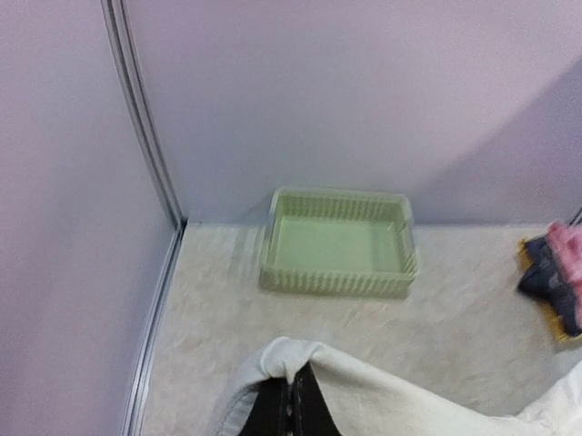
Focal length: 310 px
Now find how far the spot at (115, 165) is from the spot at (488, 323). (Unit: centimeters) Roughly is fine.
About 78 cm apart.
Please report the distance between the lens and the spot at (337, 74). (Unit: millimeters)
482 mm from the camera.
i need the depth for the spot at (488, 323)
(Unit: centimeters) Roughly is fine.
Depth: 52 cm.
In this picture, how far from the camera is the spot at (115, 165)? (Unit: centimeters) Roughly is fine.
About 47 cm.
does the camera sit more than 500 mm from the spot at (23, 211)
no
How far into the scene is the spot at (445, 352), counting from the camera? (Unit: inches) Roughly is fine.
Depth: 19 in.
